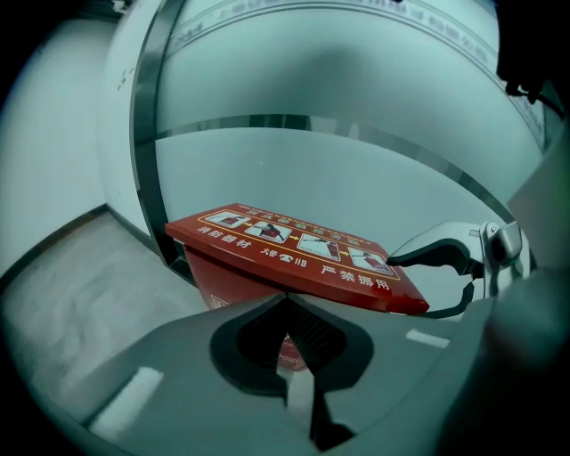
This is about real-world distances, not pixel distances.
The distance separating point [376, 199] and point [221, 167] is roughly 507 millimetres.
Of point [221, 167] and point [299, 115], the lower depth value goes to point [299, 115].
Of the two, point [181, 200] and point [376, 199], the one nearest the camera is point [376, 199].
From where the picture was taken, point [166, 182] is about 549 millimetres away.
